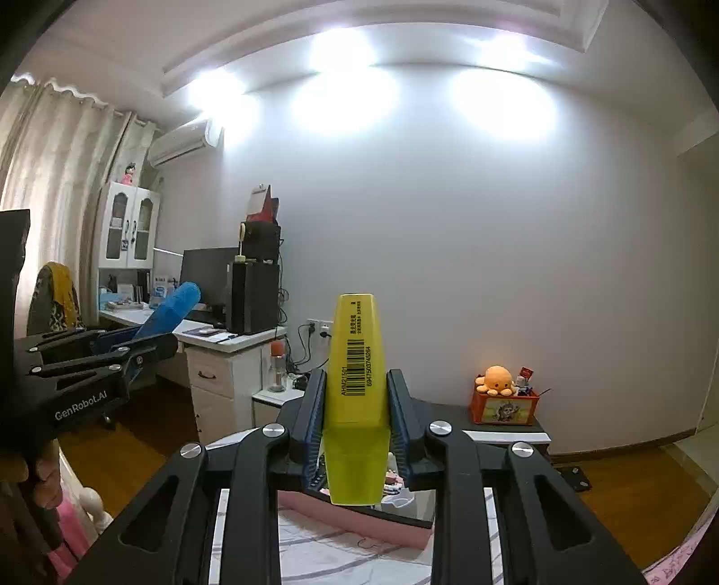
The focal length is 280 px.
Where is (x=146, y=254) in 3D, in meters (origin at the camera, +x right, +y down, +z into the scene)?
(-1.772, -0.456, 1.855)

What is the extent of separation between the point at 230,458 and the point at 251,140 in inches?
81.26

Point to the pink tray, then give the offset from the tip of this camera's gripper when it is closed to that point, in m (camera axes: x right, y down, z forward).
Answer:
(360, 518), offset (0.007, 0.223, 0.142)

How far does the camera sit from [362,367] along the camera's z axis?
0.115 meters

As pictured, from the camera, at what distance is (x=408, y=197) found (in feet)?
4.470

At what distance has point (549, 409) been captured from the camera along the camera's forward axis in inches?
48.04

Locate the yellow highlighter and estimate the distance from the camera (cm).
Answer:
(357, 383), 10.9 cm

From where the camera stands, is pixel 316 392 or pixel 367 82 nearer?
pixel 316 392

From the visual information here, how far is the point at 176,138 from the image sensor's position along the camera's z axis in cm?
161.5

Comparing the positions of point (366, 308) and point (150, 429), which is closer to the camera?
point (366, 308)

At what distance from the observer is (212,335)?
1.204m

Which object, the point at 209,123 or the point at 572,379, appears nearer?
the point at 572,379

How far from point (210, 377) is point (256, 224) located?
780 millimetres

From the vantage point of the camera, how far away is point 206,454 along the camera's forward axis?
65 millimetres

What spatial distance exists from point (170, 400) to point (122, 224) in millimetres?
1469

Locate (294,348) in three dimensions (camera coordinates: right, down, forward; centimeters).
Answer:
(-34.7, 23.2, 158.8)

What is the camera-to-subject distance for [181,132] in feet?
5.236

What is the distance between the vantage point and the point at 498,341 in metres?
1.296

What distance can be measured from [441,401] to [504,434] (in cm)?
42.4
